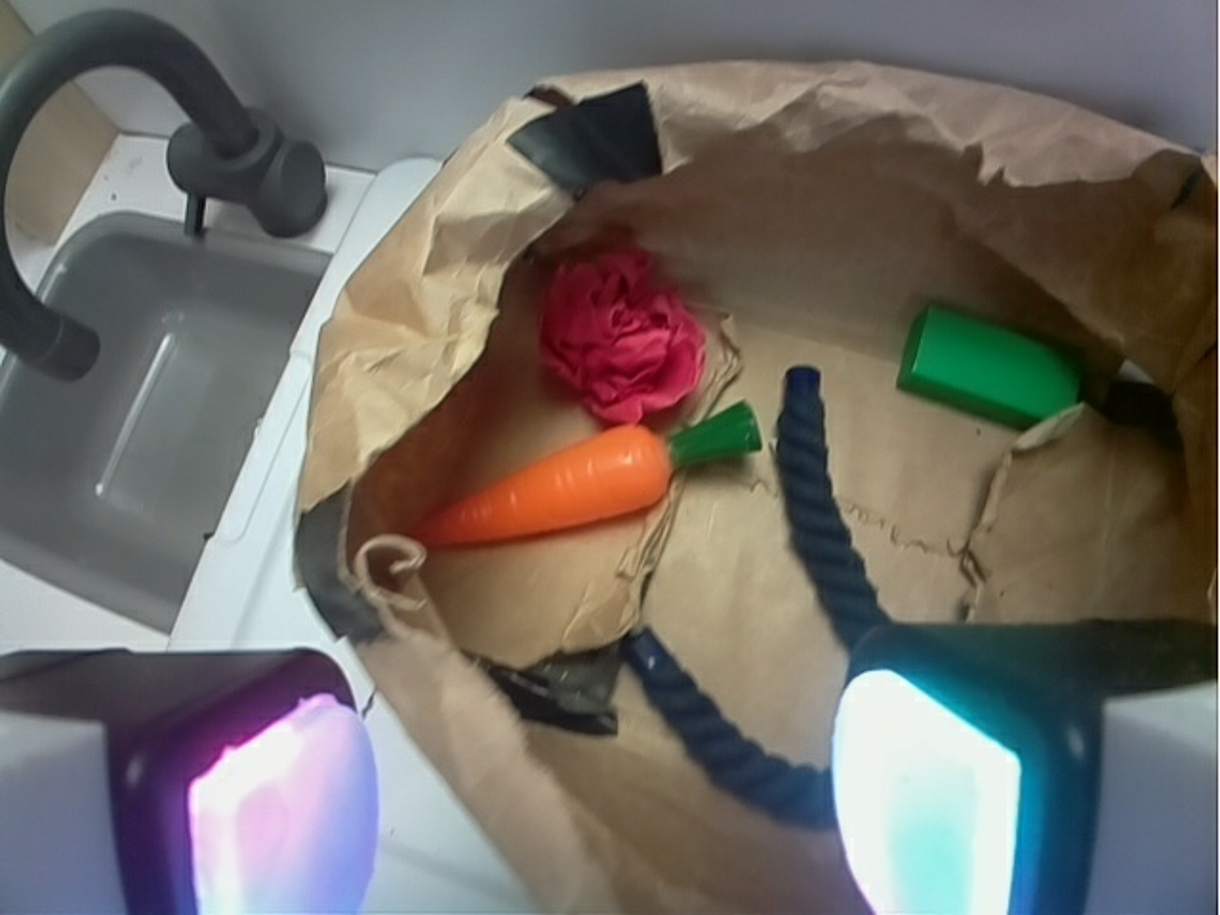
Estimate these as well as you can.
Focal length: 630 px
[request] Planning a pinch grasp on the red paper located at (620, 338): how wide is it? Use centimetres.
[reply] 5.3cm
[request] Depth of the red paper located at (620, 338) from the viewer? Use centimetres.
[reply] 20.2cm
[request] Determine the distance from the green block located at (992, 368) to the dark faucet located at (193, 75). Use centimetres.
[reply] 31.8cm
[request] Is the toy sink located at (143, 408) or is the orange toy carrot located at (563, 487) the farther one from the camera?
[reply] the toy sink
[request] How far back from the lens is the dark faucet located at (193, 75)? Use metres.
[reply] 0.225m
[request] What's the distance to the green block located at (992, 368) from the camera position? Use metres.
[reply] 0.218m
